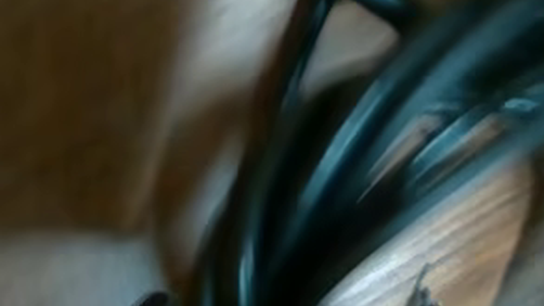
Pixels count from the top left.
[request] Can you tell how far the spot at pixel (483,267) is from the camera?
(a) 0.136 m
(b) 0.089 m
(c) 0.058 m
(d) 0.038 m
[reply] a
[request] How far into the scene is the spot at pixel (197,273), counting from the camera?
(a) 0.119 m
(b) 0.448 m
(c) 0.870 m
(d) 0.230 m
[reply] a
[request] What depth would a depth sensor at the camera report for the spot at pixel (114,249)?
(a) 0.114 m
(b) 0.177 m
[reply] a
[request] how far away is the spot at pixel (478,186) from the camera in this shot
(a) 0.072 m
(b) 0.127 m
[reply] b
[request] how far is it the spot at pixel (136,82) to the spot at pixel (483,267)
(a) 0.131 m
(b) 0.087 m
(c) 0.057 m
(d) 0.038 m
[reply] b
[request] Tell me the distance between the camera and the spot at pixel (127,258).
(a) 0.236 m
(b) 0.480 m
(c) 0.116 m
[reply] c
